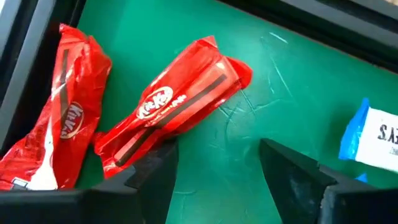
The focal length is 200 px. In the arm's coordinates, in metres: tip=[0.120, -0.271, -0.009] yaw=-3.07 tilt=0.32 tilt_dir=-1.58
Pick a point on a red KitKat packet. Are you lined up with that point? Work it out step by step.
Red KitKat packet: at (171, 102)
Going straight down, the gripper lands at: (222, 147)
Error right in the image ≈ -0.024 m
Error up in the image ≈ 0.024 m
Image right, in the arm's axes = (cos(yaw), sin(yaw)) = (cos(-3.07), sin(-3.07)) = (-0.997, -0.072)
Image up, in the arm's axes = (-sin(yaw), cos(yaw)) = (0.072, -0.997)
Move = error right * image right + error up * image up = -0.024 * (-0.997, -0.072) + 0.024 * (0.072, -0.997) = (0.026, -0.022) m
New position = tip + move = (0.120, -0.271) + (0.026, -0.022) = (0.146, -0.293) m
Length of the move = sqrt(0.026^2 + (-0.022)^2) = 0.034 m
Lined up (within 0.02 m)? 0.034 >= 0.02, so no
